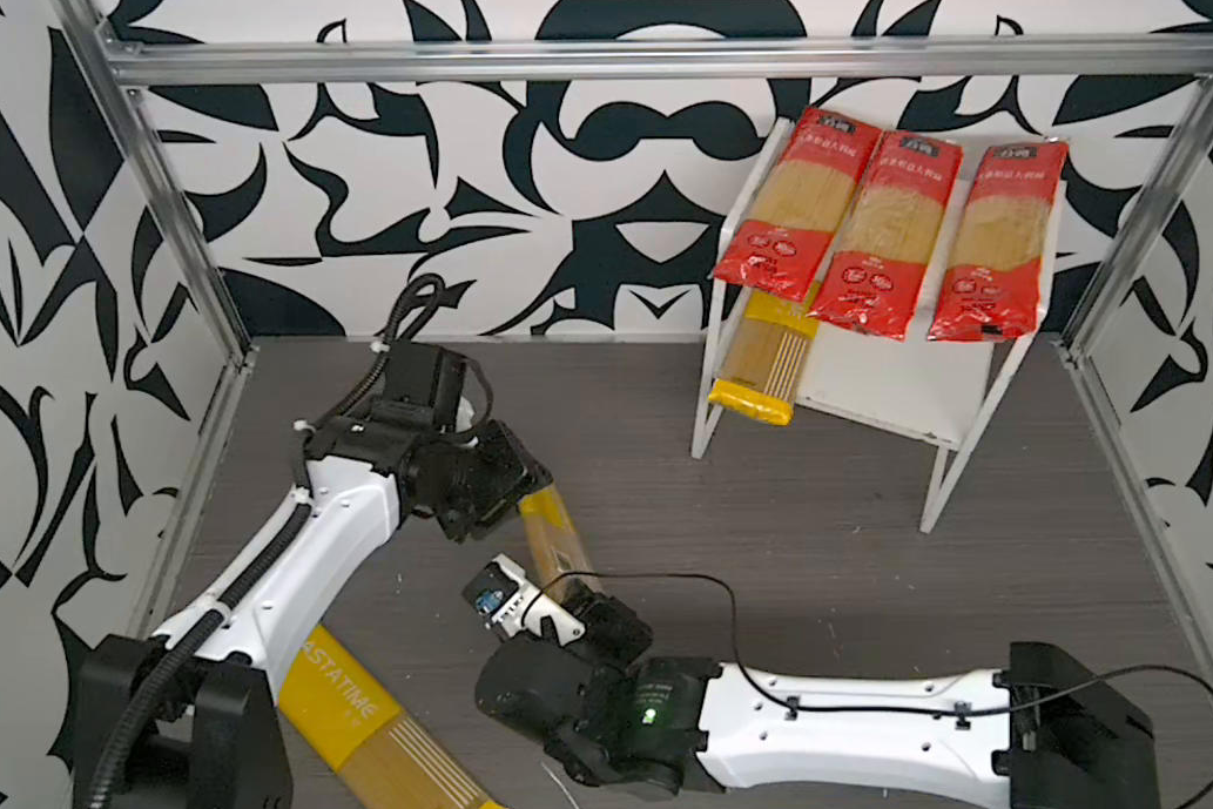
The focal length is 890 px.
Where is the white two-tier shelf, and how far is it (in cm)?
(769, 357), 97.1 cm
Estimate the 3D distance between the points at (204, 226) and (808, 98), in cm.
76.7
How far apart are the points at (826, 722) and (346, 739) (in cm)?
54.3
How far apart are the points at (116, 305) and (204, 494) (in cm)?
25.2
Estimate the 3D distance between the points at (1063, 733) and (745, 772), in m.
0.184
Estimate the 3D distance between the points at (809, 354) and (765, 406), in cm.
11.0
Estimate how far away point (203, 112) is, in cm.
101.5
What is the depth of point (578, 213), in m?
1.136
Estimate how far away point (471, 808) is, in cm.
82.4
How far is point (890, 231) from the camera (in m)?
0.832
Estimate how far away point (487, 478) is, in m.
0.774
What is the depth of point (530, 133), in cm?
105.2
